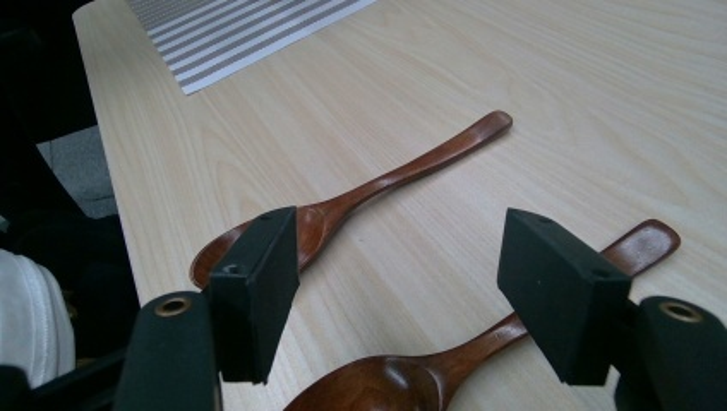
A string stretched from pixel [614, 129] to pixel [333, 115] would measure 16.4 centimeters.
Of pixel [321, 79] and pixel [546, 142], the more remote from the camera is pixel [321, 79].
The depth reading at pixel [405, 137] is 22.3 centimeters.
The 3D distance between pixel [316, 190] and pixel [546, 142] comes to 12.9 centimeters.
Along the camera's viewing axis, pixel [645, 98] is 20.8 centimeters out.
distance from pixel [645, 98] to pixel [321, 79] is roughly 20.4 centimeters
